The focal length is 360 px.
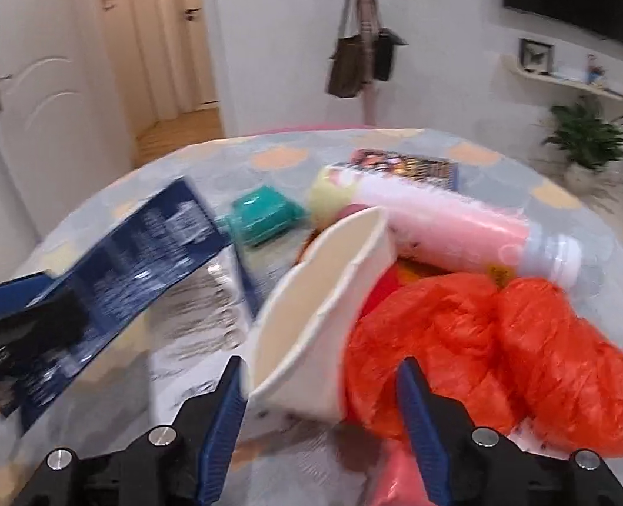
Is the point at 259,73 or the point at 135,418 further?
the point at 259,73

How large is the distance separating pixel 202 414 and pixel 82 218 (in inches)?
13.15

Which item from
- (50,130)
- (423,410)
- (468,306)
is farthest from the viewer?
(50,130)

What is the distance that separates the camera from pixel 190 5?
244.2cm

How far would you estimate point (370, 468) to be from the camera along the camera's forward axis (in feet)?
0.453

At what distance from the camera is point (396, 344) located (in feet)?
0.401

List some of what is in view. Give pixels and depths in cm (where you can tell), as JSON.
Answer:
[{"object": "teal box", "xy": [264, 215], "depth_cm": 24.7}, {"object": "pink bottle", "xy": [455, 233], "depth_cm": 19.5}, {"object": "red packet", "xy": [397, 486], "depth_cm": 11.4}, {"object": "crushed white paper cup", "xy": [315, 309]}, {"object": "red printed box", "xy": [409, 169]}]

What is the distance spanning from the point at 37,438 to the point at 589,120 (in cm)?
213.8

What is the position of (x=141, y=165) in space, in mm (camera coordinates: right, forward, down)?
(-1136, 2193, -597)

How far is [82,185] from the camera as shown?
1.561m

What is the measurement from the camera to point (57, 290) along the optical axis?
4.53 inches

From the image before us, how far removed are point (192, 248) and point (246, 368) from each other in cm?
6.3

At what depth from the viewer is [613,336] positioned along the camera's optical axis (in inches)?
6.54

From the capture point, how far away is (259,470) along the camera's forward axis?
142 millimetres

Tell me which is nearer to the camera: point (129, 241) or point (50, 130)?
point (129, 241)

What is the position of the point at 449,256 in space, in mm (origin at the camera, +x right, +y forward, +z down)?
(80, 201, 1)

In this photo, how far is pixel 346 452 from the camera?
0.478 ft

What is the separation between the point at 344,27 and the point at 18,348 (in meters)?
1.487
